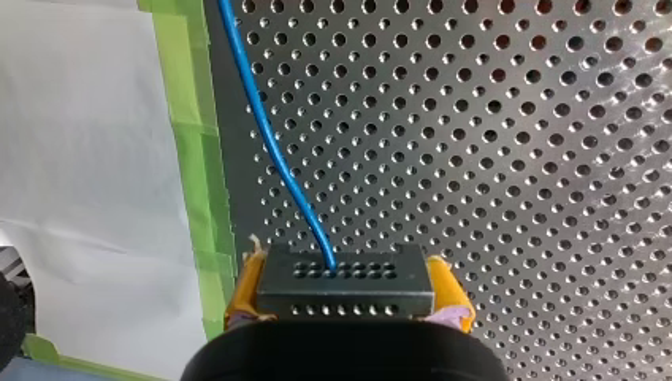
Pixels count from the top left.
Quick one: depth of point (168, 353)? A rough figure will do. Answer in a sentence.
Along the camera's viewing axis, point (168, 353) is 0.55 meters out.
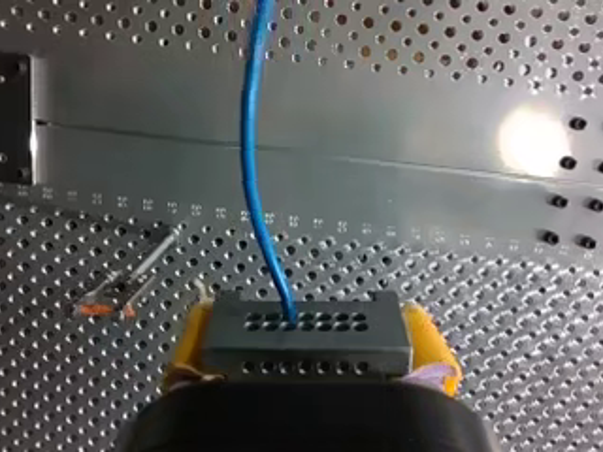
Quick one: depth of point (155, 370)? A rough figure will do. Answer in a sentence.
Along the camera's viewing axis, point (155, 370) is 0.50 meters out.
